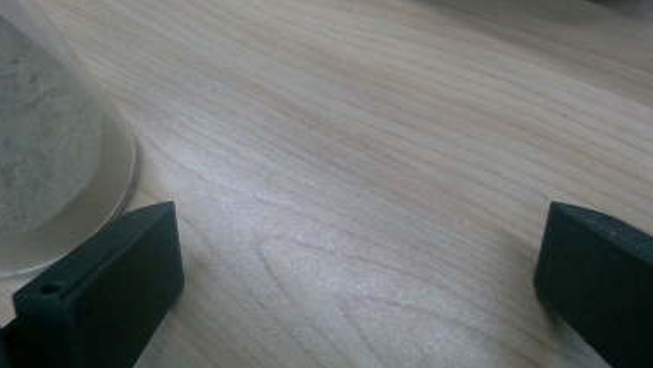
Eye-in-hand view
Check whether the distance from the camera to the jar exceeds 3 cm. Yes.
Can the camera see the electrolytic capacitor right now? No.
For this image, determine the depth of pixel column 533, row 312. 8.4 cm.
